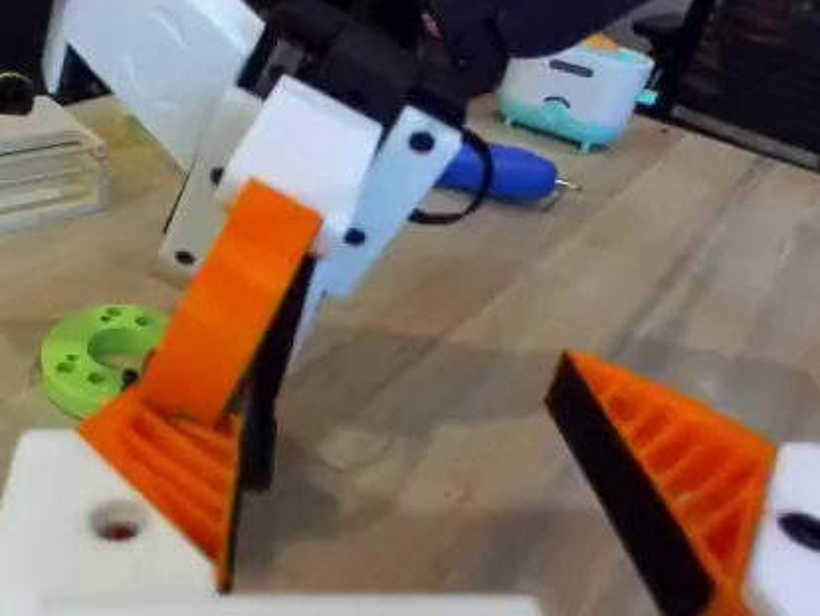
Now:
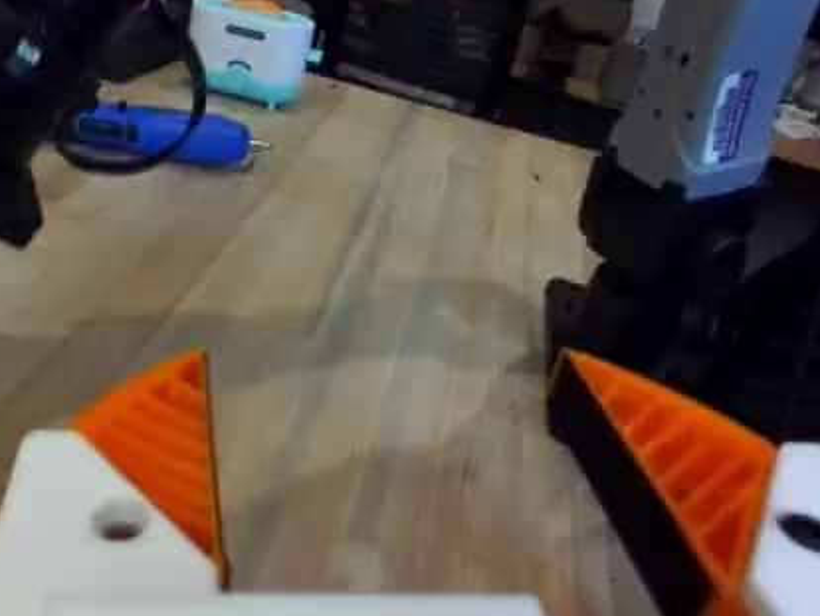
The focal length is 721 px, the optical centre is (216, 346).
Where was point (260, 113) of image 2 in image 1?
[572, 153]
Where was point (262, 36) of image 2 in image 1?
[589, 73]
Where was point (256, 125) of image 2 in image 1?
[566, 165]
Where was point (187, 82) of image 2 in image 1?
[496, 114]
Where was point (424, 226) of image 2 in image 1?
[752, 297]
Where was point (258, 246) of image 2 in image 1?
[546, 289]
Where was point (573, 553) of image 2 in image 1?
out of view
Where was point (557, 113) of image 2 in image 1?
out of view
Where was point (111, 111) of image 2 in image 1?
hidden
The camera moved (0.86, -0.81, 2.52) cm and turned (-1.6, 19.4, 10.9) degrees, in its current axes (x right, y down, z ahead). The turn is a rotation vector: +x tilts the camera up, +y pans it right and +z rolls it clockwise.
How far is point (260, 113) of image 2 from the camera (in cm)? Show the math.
Same point in image 1: (572, 153)
Lens distortion: small
Without the rotation = (572, 153) rotated by (1.6, -19.4, -10.9) degrees = (266, 113)
Shift in x = 266 − 260 = 6 px, too small to triangulate
Depth ≈ 79.6 cm
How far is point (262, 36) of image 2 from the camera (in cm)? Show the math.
Same point in image 1: (589, 73)
Lens distortion: small
Without the rotation = (589, 73) rotated by (1.6, -19.4, -10.9) degrees = (267, 38)
Shift in x = 267 − 262 = 5 px, too small to triangulate
Depth ≈ 75.9 cm
